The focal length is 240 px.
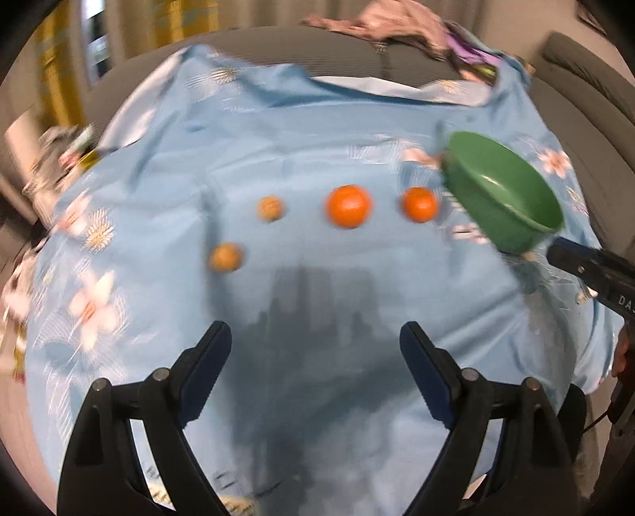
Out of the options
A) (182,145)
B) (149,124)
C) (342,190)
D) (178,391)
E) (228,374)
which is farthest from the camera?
(149,124)

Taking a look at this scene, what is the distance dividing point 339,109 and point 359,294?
1.425ft

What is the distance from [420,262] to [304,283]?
4.72 inches

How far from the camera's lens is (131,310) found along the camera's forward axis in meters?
0.182

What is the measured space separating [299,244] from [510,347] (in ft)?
0.797

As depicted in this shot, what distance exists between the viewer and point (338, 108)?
0.460 m

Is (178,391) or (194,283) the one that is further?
(194,283)

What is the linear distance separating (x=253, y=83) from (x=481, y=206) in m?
0.466

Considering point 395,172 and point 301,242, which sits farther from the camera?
point 395,172

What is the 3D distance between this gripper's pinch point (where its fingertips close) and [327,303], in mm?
78

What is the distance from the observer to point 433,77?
471mm

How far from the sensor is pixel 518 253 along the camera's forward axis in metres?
0.242

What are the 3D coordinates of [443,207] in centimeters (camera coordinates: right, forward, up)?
(14.9, 25.8, 6.2)

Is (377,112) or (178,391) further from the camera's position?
(377,112)

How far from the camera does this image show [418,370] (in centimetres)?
8.7

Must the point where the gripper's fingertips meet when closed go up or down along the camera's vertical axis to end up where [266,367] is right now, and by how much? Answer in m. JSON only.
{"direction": "down", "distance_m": 0.048}

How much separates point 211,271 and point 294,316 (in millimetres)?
82

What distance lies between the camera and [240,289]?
20.9 cm

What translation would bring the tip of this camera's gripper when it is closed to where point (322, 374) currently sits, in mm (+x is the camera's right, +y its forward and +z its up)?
(4, 40, -53)

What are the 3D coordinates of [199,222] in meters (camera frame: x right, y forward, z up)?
(-0.115, 0.214, 0.036)

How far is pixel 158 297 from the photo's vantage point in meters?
0.193

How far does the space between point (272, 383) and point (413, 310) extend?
13.7cm

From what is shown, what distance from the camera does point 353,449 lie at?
130 mm

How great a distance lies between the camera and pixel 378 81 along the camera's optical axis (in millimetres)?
465

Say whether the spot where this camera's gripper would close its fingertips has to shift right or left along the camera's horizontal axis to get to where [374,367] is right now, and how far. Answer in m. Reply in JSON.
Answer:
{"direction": "right", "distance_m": 0.044}

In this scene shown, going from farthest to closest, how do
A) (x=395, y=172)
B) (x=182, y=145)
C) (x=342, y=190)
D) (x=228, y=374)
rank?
1. (x=182, y=145)
2. (x=395, y=172)
3. (x=342, y=190)
4. (x=228, y=374)

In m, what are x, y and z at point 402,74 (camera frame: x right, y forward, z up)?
(0.223, 0.475, 0.491)
